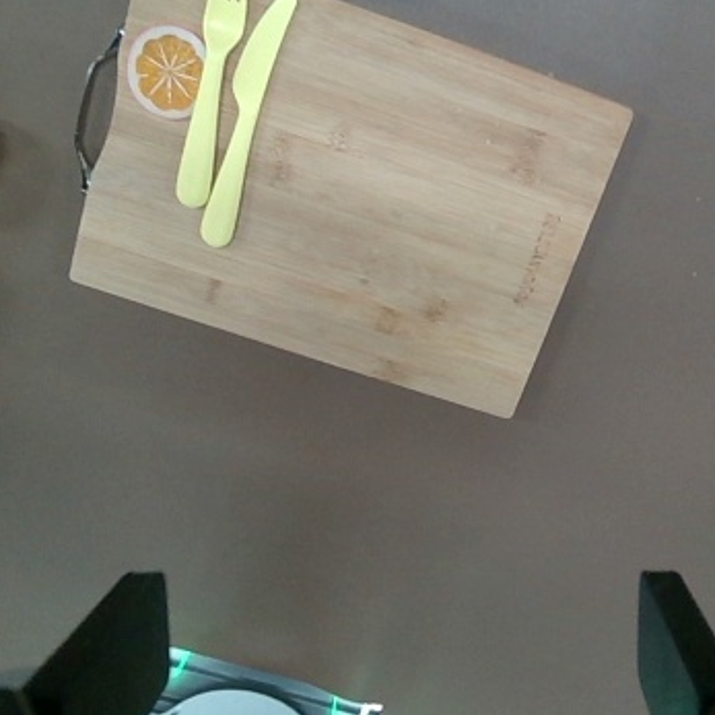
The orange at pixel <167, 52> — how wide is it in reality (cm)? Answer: 4.7 centimeters
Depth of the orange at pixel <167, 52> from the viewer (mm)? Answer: 505 millimeters
